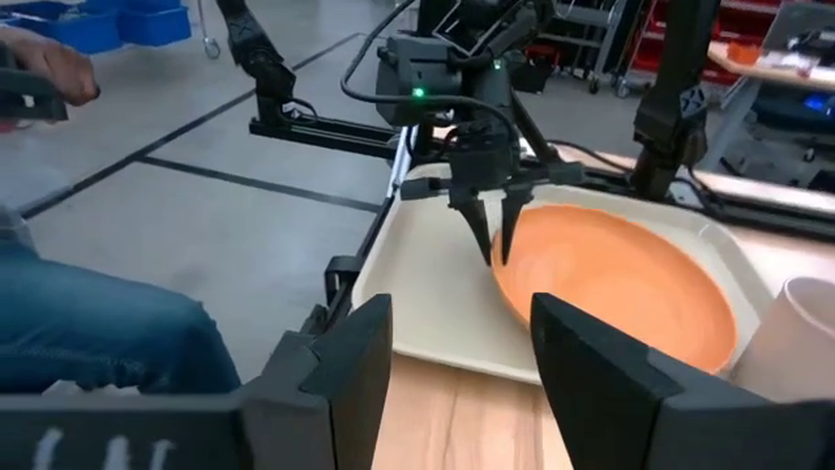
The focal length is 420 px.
To line the hand up with the cup located at (784, 370), how far left or right, and how far up or down? Round it. Spell it out. Right twenty-eight centimetres, down sixteen centimetres.
What advance is still needed to bring the fingertips level with the tray located at (459, 330)? Round it. Spell it out. Twenty-four centimetres.
What is the depth value of the cup located at (784, 370)? Round it. Spell it out. Thirty-three centimetres.
Quick one: in the hand's frame, is the tray located at (459, 330) up or down from the tool line, and how far? Round it. Spell it out. Down sixteen centimetres.
